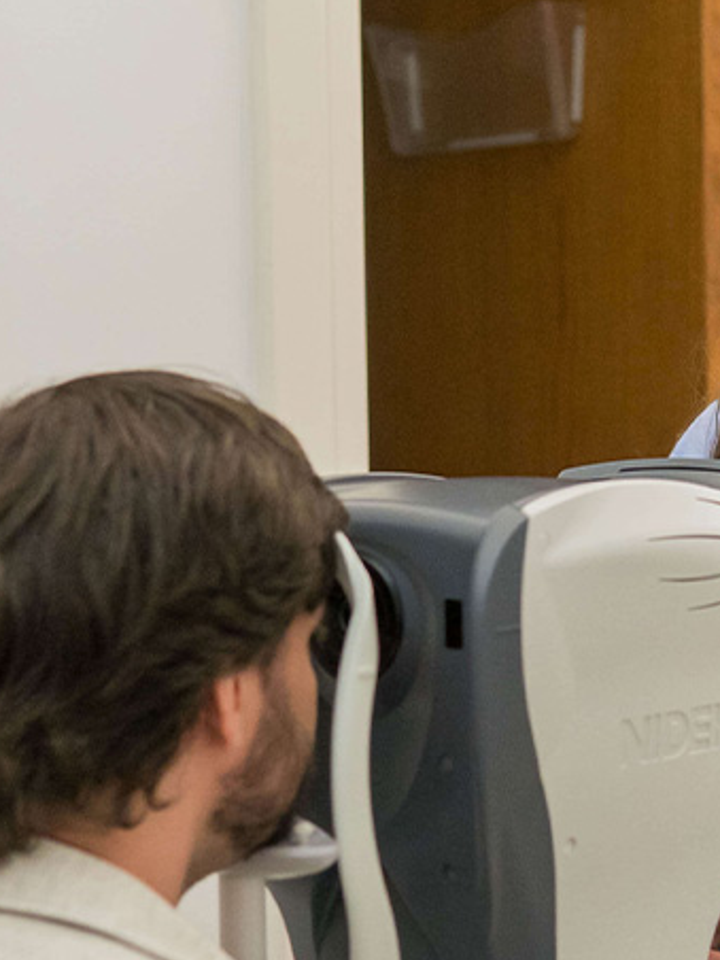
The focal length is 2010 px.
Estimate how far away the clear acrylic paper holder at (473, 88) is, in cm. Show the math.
Endpoints: (378, 93), (585, 64)
Real span ≈ 26.5 cm
Span in the image = √((585 − 378)² + (93 − 64)²) = 209 px
Distance = focal length × real span / span in the image = 2010 × 26.5 / 209 = 254.9 cm
